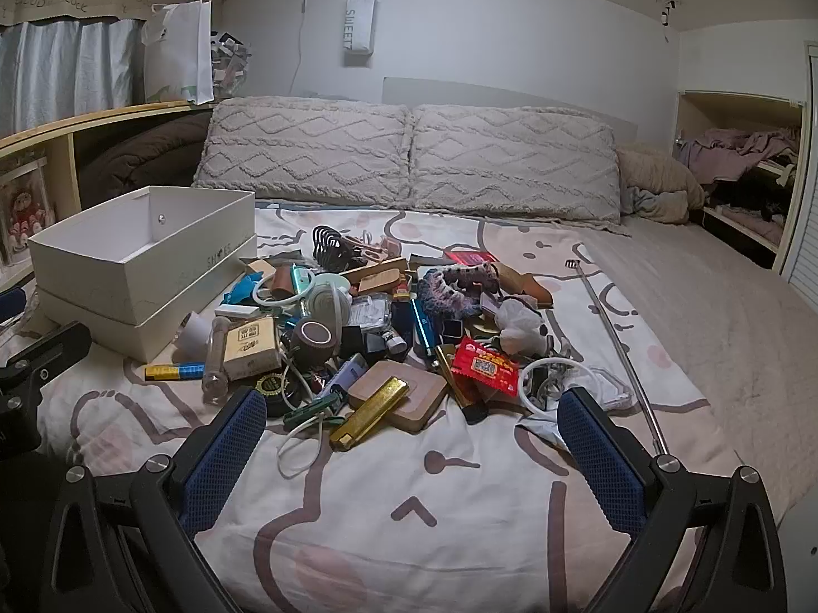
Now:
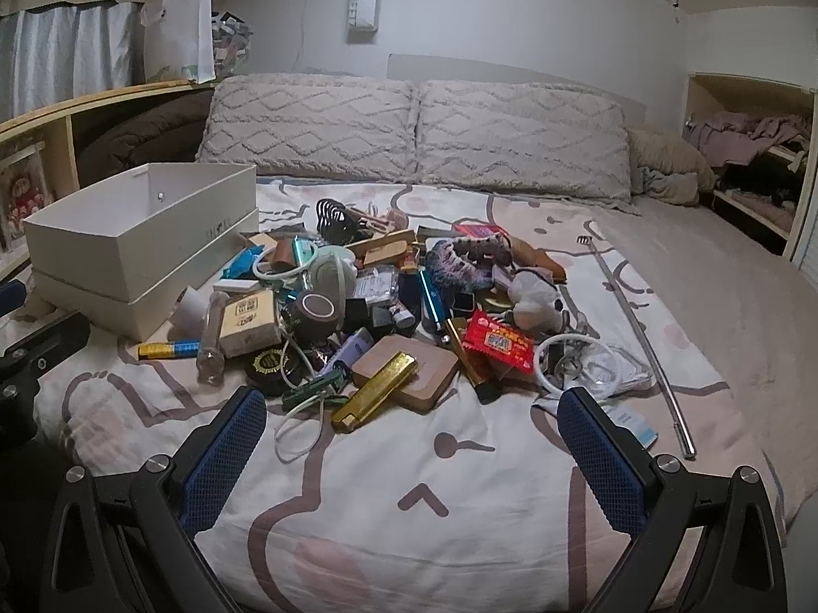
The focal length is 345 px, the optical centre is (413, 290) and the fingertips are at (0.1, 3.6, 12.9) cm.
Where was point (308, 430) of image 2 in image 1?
[308, 448]
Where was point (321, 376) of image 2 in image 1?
[320, 398]
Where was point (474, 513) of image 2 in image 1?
[462, 523]
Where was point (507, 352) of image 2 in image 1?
[492, 376]
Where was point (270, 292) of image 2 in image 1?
[270, 319]
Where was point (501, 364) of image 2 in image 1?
[487, 388]
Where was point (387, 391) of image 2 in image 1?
[380, 413]
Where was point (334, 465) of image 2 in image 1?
[332, 480]
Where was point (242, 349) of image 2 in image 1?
[245, 373]
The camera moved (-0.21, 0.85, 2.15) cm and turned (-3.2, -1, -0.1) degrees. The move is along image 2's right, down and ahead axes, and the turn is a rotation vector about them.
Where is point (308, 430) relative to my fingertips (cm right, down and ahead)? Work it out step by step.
In image 1: (308, 448)
Lens distortion: too large to triangulate
Estimated depth: about 22.5 cm
Right of the camera: about -7.5 cm
Down from the camera: about 10.0 cm
From the fingertips = (right, down, depth) - fingertips = (-7.5, 10.0, 22.5) - (0.1, 3.6, 12.9) = (-7.6, 6.4, 9.6) cm
Between the fingers? no
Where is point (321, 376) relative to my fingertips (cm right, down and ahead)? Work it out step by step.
In image 1: (320, 398)
Lens distortion: small
Corrected for the turn = (320, 398) rotated by (3.2, 1, 0.1) degrees = (328, 377)
Parallax in x = 328 - 321 = 7 px, too small to triangulate
Estimated depth: about 25.5 cm
Right of the camera: about -7.1 cm
Down from the camera: about 6.6 cm
From the fingertips = (right, down, depth) - fingertips = (-7.1, 6.6, 25.5) - (0.1, 3.6, 12.9) = (-7.2, 3.0, 12.6) cm
Between the fingers? no
